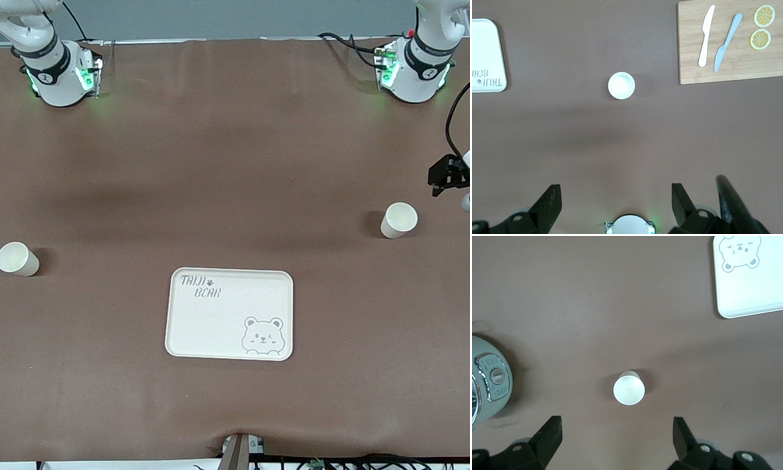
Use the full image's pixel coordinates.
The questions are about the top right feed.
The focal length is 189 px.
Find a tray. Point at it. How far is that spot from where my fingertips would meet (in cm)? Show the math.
Where the fingertips would meet: at (616, 186), depth ≈ 16.4 cm
Tray: at (486, 49), depth ≈ 59.2 cm
Forward = object depth - fingertip depth = 59.2 - 16.4 = 42.8 cm
Right of the fingertips ≈ -44.0 cm
Down from the fingertips ≈ -27.6 cm
Distance = √(forward² + right² + down²) = √(42.8² + (-44.0)² + (-27.6)²) = 67.3 cm
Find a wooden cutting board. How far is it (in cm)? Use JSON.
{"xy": [729, 49], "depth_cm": 56.9}
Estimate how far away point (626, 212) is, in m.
0.723
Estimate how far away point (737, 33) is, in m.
0.559
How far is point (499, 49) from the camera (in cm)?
59.1
